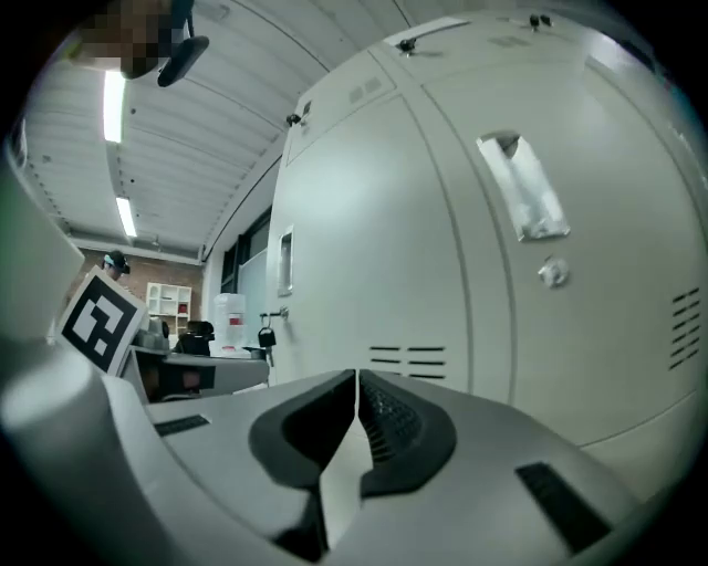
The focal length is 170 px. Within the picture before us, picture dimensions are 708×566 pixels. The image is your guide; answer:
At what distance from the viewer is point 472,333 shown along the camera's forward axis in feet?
0.34

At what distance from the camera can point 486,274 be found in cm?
10.2

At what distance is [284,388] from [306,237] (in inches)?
7.54

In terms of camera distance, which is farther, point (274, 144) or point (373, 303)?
point (274, 144)

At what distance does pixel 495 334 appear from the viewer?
9.5 centimetres

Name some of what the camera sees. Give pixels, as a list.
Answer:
- handle (520, 187)

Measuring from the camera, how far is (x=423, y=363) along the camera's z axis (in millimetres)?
121

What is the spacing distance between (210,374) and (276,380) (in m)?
0.15

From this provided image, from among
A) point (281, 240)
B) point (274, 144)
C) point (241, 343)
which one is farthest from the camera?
point (274, 144)

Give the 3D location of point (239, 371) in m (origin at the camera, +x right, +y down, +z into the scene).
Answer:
(-0.105, 0.076, 0.123)

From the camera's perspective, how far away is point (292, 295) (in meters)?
0.22

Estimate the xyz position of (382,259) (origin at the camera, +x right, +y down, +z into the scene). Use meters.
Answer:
(0.023, -0.026, 0.151)

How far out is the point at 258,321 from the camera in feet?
6.15

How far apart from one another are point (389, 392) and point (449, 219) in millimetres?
130

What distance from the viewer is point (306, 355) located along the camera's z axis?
197mm

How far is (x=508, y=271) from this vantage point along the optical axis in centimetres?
9.3

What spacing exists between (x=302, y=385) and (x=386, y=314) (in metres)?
0.09

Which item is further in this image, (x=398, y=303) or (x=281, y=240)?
(x=281, y=240)
